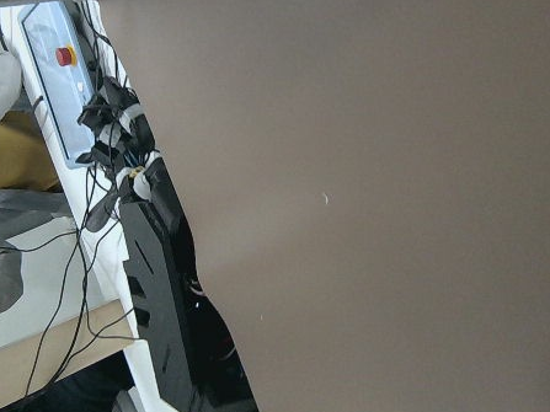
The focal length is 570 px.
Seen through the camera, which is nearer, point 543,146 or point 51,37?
point 543,146

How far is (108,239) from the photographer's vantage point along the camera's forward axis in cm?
107.7

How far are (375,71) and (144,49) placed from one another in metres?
0.285

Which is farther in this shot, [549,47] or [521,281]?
[521,281]

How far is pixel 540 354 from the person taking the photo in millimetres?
326

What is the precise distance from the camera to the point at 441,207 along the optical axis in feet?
1.128

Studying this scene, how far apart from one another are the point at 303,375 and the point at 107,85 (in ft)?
1.669

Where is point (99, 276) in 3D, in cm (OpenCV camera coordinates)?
(-37.2, 14.8, 119.6)

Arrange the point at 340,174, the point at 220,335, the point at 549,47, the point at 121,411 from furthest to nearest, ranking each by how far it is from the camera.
the point at 121,411 → the point at 220,335 → the point at 340,174 → the point at 549,47

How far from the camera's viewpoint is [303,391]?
0.520 metres

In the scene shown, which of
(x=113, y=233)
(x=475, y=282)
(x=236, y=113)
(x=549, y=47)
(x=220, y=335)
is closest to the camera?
(x=549, y=47)

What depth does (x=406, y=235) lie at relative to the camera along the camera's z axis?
1.216ft

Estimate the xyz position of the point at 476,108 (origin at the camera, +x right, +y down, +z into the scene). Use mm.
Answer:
(106, -51, 306)

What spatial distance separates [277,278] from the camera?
1.632 feet

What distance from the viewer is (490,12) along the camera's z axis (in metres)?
0.284

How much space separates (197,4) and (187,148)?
139 millimetres

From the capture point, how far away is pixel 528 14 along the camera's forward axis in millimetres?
271

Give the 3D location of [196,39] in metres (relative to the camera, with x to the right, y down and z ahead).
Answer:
(-0.067, -0.141, 0.478)

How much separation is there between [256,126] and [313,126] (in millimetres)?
65

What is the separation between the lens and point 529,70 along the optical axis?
27.9 centimetres

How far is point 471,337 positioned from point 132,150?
56.9cm

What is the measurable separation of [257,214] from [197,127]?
0.332ft

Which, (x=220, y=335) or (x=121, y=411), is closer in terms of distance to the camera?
(x=220, y=335)
